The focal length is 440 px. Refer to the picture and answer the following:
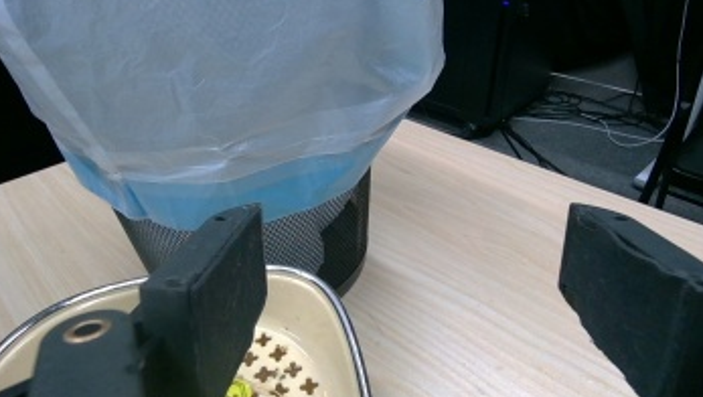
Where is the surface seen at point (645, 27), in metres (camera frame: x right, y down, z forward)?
(1.230, -0.717, 1.770)

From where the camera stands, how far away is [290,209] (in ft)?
0.758

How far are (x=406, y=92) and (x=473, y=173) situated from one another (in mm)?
312

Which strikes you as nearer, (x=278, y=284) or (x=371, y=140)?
(x=278, y=284)

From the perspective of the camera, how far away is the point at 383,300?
35.7 centimetres

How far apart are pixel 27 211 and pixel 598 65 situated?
7.710ft

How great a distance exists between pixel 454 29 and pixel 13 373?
1745 mm

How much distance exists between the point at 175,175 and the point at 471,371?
0.752 ft

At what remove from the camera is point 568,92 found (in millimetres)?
2252

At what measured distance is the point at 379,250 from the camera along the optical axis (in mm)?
408

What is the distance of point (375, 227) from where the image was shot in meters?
0.434

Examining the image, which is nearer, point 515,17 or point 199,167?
point 199,167

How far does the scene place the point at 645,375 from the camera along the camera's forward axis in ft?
0.226

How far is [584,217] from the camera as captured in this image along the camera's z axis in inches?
3.39

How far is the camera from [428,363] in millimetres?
307

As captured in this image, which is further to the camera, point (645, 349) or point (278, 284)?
point (278, 284)

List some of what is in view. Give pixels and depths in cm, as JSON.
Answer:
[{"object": "bin", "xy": [252, 90], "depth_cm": 19.4}]

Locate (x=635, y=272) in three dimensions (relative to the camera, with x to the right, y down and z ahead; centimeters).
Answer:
(4.8, 1.2, 7.1)
